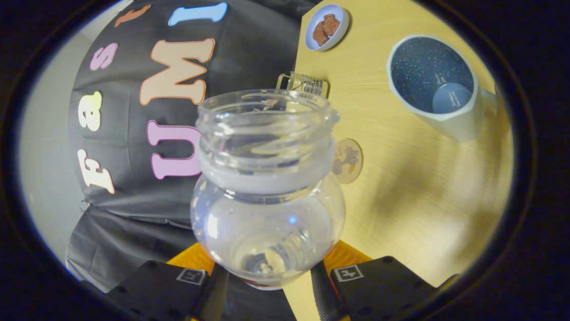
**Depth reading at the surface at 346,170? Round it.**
Roughly 28 centimetres.

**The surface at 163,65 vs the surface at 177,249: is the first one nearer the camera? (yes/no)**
Yes.

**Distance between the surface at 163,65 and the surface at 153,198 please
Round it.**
Roughly 77 centimetres.

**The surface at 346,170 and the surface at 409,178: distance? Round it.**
Roughly 12 centimetres.

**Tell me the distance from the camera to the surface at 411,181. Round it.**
Roughly 17 centimetres.

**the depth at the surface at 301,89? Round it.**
Roughly 33 centimetres.

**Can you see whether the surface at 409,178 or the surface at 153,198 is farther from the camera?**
The surface at 153,198.

